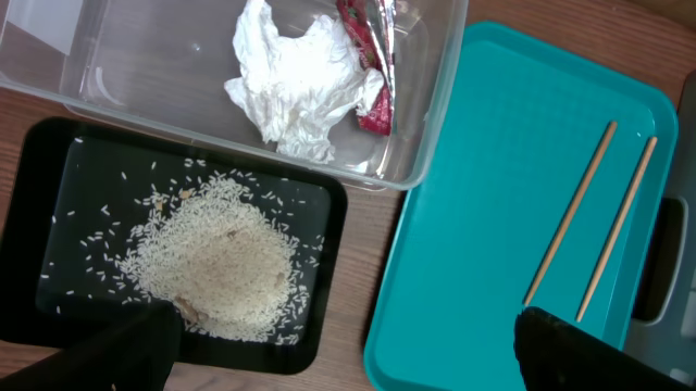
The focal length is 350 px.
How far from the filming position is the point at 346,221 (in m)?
0.369

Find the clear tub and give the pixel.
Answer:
[436, 98]

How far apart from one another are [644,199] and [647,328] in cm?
15.2

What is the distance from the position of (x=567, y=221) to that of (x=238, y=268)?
37.1 centimetres

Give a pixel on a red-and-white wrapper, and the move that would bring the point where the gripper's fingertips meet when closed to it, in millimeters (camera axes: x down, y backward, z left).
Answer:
[370,54], offset (-164, -228, -21)

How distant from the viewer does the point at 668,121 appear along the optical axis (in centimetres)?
42.2

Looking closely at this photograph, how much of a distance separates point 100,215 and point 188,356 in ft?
0.511

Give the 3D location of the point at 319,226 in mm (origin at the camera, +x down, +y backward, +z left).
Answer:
(30, -361, 30)

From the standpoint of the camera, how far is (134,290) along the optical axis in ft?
1.088

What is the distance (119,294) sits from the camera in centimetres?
32.9

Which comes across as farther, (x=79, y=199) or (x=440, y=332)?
(x=440, y=332)

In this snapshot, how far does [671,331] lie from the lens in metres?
0.384

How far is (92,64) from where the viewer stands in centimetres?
32.1

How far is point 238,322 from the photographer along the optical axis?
348mm

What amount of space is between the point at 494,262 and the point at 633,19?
1.132ft

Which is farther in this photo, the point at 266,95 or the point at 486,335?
the point at 486,335

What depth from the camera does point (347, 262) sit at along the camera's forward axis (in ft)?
1.212

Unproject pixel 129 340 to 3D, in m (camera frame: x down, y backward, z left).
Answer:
(0.030, -0.074, 0.046)

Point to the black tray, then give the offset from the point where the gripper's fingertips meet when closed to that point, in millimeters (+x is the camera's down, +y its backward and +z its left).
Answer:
(32, 217), offset (-15, -211, 277)

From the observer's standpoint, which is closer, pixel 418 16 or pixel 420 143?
pixel 420 143
